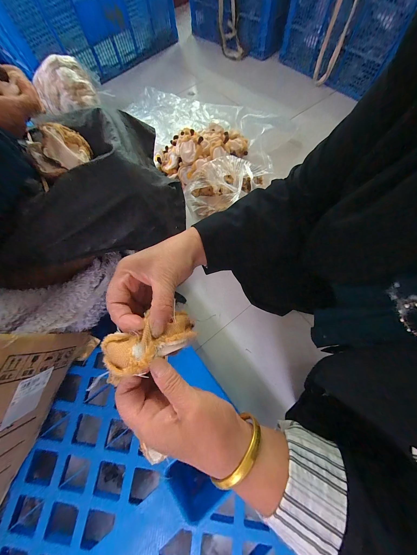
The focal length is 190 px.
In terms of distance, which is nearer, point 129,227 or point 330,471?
point 330,471

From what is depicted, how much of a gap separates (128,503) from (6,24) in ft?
5.834

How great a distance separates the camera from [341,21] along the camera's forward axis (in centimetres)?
88.9

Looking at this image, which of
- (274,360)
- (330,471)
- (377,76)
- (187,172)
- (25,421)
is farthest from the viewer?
(377,76)

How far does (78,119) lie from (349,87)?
1324 millimetres

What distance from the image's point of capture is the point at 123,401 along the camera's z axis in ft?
0.552

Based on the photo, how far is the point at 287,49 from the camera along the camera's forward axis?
1.078m

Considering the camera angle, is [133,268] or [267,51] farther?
[267,51]

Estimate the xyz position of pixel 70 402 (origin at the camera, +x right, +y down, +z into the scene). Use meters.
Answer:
(-0.346, 0.314, 0.485)

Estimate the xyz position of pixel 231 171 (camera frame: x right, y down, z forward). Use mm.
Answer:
(74, -351, 635)

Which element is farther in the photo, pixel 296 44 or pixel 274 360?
pixel 296 44

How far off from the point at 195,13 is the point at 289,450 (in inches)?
83.40

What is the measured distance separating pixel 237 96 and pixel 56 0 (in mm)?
917

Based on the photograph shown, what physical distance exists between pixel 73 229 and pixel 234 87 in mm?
1399

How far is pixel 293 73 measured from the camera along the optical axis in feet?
3.666

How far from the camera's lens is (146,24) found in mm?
1166

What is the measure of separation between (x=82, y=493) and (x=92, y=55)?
184.9cm

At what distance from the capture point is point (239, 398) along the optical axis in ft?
1.879

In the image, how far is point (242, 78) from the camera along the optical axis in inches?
46.99

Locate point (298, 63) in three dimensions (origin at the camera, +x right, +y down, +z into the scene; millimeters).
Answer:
(508, -1207, 1087)

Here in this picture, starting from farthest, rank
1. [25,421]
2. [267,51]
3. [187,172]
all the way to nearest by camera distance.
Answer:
[267,51] → [187,172] → [25,421]

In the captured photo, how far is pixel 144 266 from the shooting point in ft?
0.659

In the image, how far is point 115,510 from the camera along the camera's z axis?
40.9 centimetres
